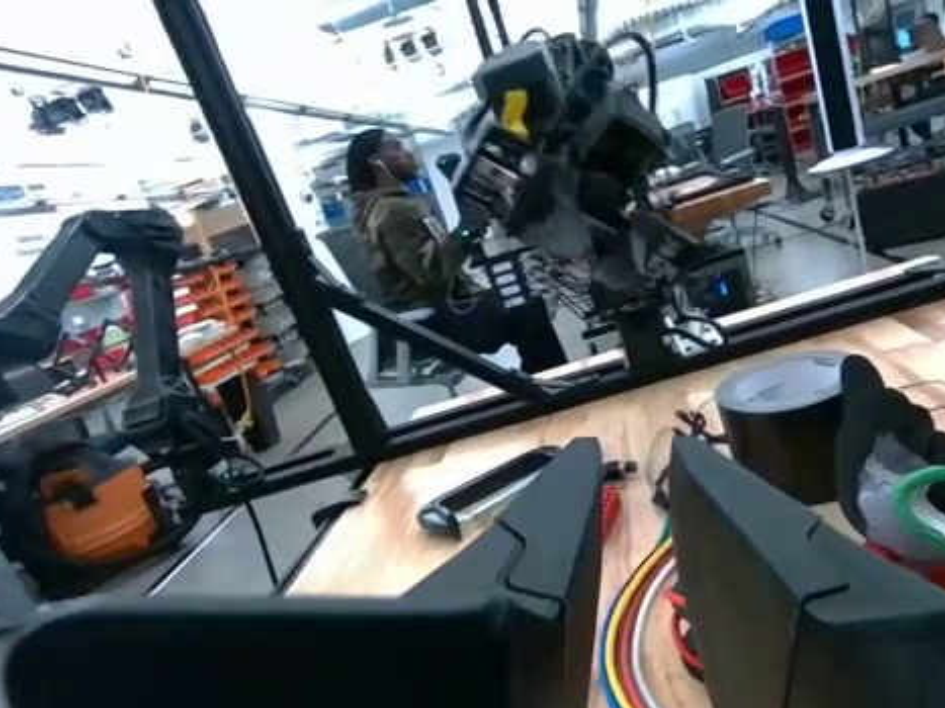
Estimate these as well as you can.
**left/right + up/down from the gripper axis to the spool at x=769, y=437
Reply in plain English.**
You'd move 11.9 cm to the right and 14.5 cm down.

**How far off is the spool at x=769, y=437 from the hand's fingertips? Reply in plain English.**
That's about 34.7 cm.

